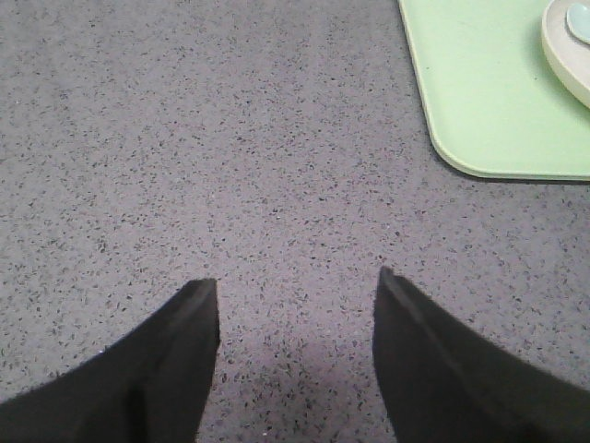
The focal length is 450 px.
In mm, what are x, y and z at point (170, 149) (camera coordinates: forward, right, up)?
(308, -85, 35)

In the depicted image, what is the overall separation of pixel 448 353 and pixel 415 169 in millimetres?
247

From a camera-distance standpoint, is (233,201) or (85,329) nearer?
(85,329)

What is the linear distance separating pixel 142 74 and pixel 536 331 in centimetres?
31.8

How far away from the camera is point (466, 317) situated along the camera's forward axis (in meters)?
0.256

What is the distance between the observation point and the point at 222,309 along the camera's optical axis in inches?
9.83

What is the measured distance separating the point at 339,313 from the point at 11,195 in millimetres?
211

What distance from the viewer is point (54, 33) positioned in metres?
0.368

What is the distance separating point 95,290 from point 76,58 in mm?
199

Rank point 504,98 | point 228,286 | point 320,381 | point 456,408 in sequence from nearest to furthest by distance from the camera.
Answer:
point 456,408 < point 320,381 < point 228,286 < point 504,98

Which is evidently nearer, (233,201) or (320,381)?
(320,381)

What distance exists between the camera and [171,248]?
0.266m

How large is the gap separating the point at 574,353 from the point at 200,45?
1.102ft

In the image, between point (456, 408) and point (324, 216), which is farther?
point (324, 216)

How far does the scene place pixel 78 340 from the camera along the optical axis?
23.4 cm

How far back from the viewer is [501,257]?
279mm

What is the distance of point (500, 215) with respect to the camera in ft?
0.976

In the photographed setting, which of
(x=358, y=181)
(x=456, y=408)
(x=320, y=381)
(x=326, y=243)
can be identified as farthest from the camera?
(x=358, y=181)

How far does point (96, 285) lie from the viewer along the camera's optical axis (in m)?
0.251

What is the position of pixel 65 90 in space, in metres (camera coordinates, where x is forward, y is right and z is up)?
(0.333, -0.168, 0.080)

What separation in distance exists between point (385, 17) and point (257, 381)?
333mm

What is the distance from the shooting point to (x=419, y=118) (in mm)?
343

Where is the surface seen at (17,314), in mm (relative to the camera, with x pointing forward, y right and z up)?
(239, -146, -59)
